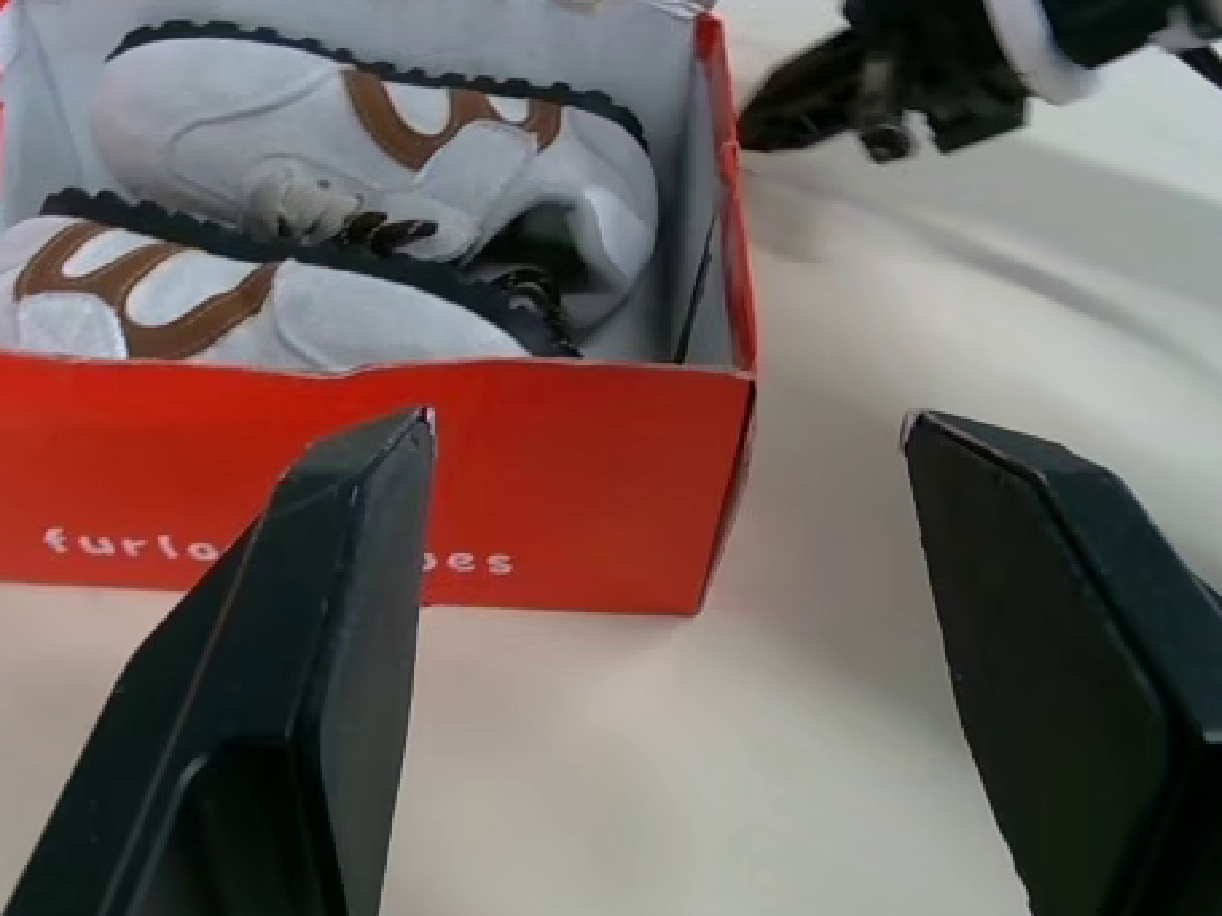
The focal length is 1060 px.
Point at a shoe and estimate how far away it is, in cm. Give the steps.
Pixel: (253, 130)
Opposite edges: (105, 71), (655, 229)
Size in the image = sqrt((655 - 105)^2 + (229 - 71)^2) = 572 px
Real size ≈ 14.6 cm
Distance = focal length * real size / size in the image = 1060 * 14.6 / 572 = 27.1 cm
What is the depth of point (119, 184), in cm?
28.1
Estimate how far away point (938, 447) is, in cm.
9.5
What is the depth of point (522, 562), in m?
0.230
